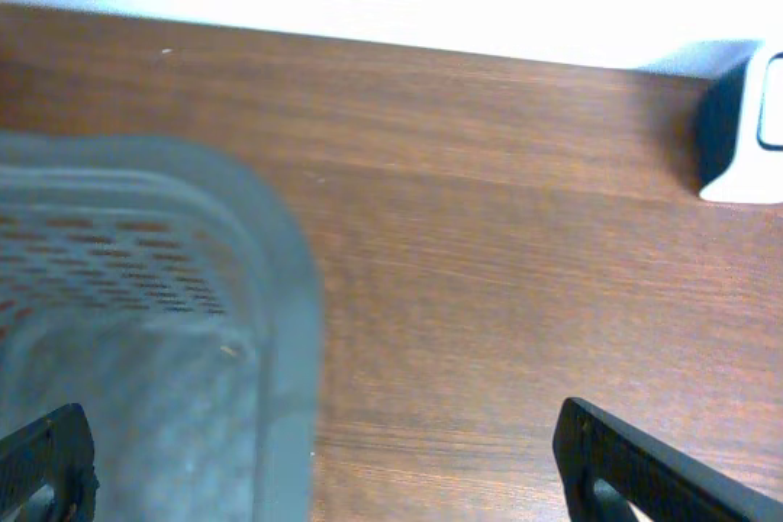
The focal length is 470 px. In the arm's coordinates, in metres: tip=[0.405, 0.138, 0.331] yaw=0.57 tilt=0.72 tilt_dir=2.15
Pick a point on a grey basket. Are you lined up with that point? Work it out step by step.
Grey basket: pixel (87, 268)
Spot straight below the gripper: (324, 414)
Offset right in the image ≈ -0.150 m
Offset up in the image ≈ 0.079 m
Image right, in the arm's axes = (cos(yaw), sin(yaw)) = (cos(0.57), sin(0.57)) = (0.842, 0.540)
Image up, in the arm's axes = (-sin(yaw), cos(yaw)) = (-0.540, 0.842)
Move = offset right × image right + offset up × image up = -0.150 × (0.842, 0.540) + 0.079 × (-0.540, 0.842) = (-0.169, -0.014) m
Goal = tip + move = (0.405, 0.138) + (-0.169, -0.014) = (0.236, 0.124) m
Distance to move = √((-0.169)² + (-0.014)²) = 0.170 m
Lined up (within 0.02 m)? 0.170 ≥ 0.02, so no
